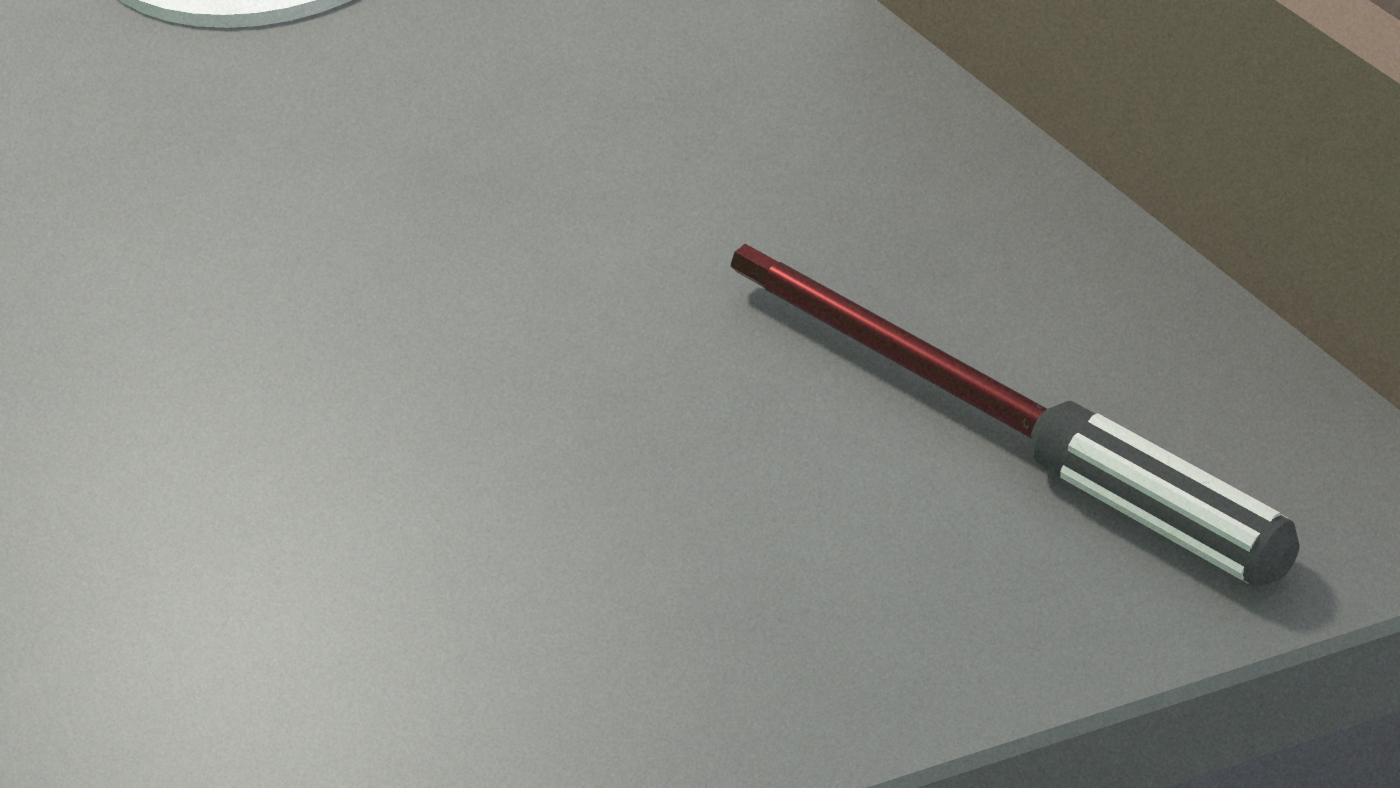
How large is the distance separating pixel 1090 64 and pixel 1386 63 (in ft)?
0.30

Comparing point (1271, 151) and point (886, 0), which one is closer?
point (1271, 151)

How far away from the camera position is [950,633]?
475mm

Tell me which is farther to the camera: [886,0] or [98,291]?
[886,0]

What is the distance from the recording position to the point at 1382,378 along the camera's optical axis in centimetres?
50.8

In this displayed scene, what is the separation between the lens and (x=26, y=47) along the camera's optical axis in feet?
2.05

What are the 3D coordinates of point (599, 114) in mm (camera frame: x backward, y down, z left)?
(-592, -66, 24)

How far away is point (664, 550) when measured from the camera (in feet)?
1.62

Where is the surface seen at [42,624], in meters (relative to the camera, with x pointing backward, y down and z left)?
(-0.491, 0.045, 0.129)

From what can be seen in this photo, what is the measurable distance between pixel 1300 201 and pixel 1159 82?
0.04m

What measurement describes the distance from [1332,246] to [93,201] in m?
0.28

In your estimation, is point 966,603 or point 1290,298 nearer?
point 966,603

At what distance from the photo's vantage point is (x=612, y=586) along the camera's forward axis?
488mm

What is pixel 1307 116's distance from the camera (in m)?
0.49

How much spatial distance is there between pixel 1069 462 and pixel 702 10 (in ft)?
0.60

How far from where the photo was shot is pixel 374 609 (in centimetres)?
48.8

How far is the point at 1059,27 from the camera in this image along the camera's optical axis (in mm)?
552
